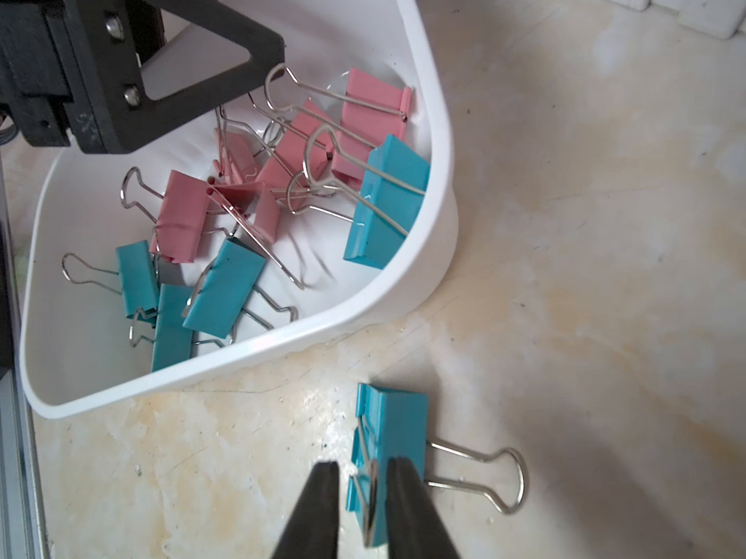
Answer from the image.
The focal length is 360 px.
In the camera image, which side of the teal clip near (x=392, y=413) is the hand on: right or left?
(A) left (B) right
(A)
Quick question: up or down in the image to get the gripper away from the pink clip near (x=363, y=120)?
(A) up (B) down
(B)
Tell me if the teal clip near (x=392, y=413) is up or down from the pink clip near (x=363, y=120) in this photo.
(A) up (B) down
(B)
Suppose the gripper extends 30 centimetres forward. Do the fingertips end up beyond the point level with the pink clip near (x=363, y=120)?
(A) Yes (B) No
(A)
